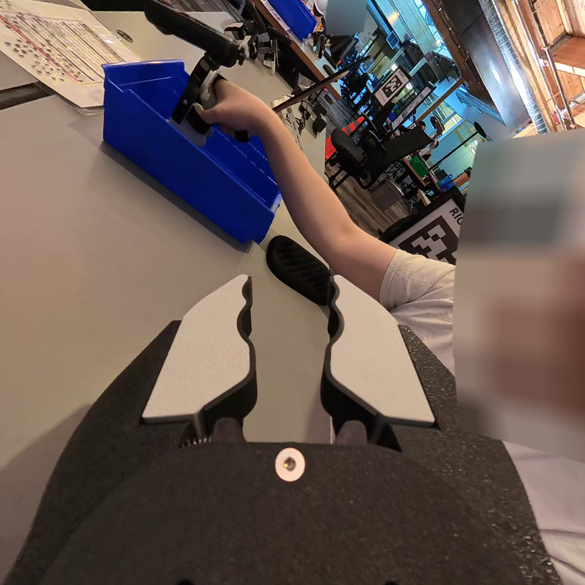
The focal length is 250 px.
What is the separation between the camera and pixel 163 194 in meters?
0.406

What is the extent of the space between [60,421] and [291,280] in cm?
37.3

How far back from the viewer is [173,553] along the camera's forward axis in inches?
1.52

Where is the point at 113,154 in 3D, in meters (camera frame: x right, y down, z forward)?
(-0.276, -0.212, 0.378)

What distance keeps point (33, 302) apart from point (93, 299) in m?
0.045

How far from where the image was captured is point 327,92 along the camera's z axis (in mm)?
1700

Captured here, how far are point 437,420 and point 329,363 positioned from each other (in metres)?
0.031

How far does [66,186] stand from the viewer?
0.310m

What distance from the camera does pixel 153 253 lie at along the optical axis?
0.343m

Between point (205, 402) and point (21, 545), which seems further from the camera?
point (21, 545)

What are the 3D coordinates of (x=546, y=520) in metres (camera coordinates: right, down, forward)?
(0.236, 0.212, 0.228)

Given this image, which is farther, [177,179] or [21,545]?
[177,179]

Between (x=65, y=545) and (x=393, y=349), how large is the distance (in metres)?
0.085

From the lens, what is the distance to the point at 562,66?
12.701 ft

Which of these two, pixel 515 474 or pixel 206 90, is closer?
pixel 515 474

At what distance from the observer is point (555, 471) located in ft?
0.809

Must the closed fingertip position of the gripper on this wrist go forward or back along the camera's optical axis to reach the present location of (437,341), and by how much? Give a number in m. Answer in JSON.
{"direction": "forward", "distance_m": 0.250}

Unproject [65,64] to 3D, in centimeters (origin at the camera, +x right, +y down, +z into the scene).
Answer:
(-36.9, -37.2, 40.0)

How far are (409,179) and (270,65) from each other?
412.1 cm

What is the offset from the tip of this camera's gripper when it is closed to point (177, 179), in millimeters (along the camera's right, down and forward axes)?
(-188, -177, 258)

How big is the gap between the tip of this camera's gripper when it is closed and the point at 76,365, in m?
0.238

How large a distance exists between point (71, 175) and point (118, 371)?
0.267m

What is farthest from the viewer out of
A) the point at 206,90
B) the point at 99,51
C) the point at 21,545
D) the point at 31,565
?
the point at 99,51

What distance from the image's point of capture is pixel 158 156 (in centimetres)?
38.0

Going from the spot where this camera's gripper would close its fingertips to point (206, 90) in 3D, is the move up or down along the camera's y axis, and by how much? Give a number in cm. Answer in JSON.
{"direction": "up", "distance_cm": 30.8}

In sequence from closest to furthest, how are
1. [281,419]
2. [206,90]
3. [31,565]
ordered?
[31,565] < [281,419] < [206,90]

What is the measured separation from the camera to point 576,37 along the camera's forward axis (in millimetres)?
3863
